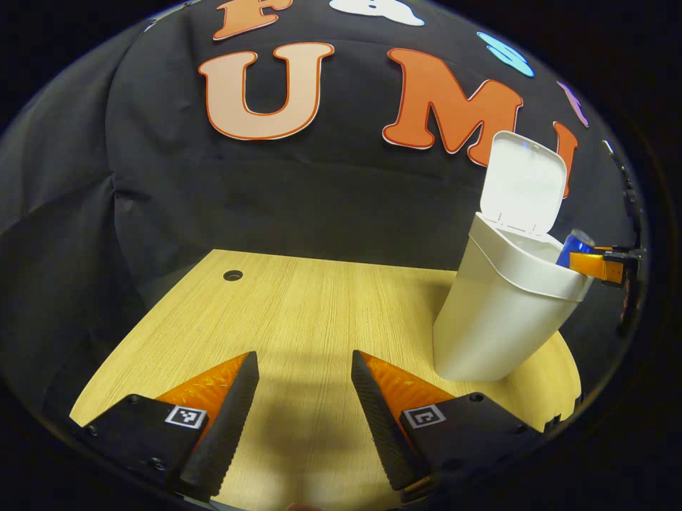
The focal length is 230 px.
Estimate the camera's range to the point at (x=232, y=208). [mm]
539 mm.
Could you estimate how far the point at (x=212, y=245) is from the camera (mm)?
623 mm.
i need the depth for the point at (x=128, y=244)
[mm]
408 mm.
From the camera's viewpoint, is the point at (x=415, y=348) closer in than the point at (x=455, y=381)?
No.
Depth of the point at (x=468, y=260) from the viewer (mm)?
350 mm.
What's the depth of the point at (x=115, y=319) in this frame (mm)?
363 mm.
